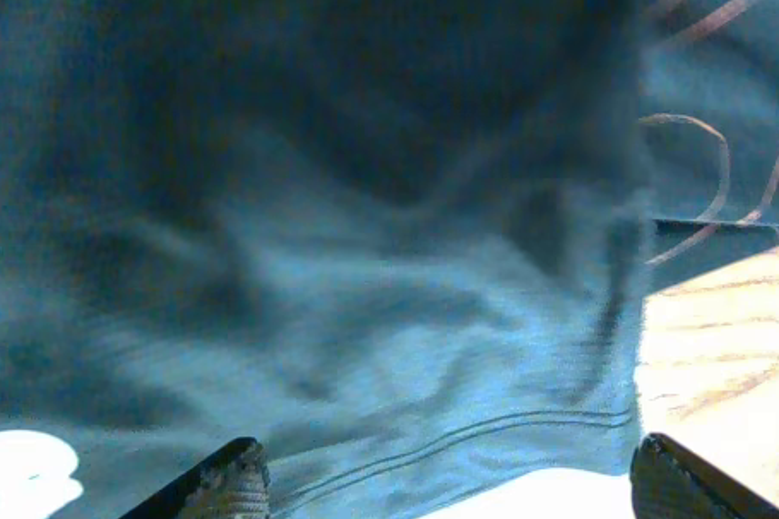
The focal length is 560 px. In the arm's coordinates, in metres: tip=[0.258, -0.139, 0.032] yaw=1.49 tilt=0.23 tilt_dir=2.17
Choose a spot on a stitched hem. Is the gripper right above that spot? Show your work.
Stitched hem: pixel (464, 437)
Spot straight below the gripper: (415, 353)
Gap right in the image ≈ 0.012 m
Gap up in the image ≈ -0.024 m
Image right, in the arm's axes = (cos(yaw), sin(yaw)) = (cos(1.49), sin(1.49)) = (0.081, 0.997)
Image up, in the arm's axes = (-sin(yaw), cos(yaw)) = (-0.997, 0.081)
Move = gap right * image right + gap up * image up = 0.012 * (0.081, 0.997) + (-0.024) * (-0.997, 0.081) = (0.025, 0.010) m
Target = tip + move = (0.258, -0.139) + (0.025, 0.010) = (0.283, -0.129) m
Distance to move = sqrt(0.025^2 + 0.010^2) = 0.027 m
Lined up (within 0.02 m)? 0.027 >= 0.02, so no
